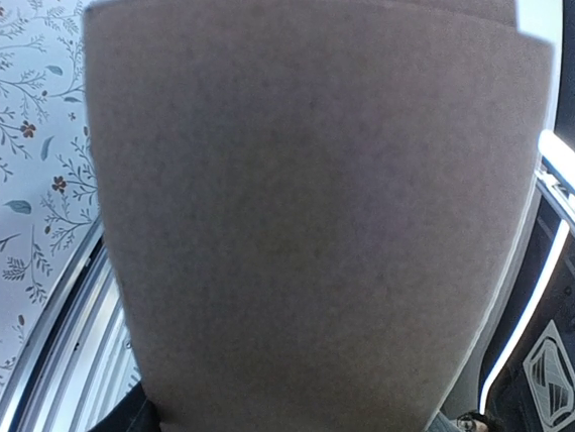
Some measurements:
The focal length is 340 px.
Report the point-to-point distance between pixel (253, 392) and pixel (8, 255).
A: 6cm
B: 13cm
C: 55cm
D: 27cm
D: 27cm
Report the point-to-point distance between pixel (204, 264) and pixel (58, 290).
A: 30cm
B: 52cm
A: 30cm
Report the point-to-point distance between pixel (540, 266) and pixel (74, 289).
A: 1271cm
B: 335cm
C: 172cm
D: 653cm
B: 335cm
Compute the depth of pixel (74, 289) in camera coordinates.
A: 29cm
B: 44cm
A: 29cm
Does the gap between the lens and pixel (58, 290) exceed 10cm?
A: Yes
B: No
A: Yes
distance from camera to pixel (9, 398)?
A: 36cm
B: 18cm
B: 18cm
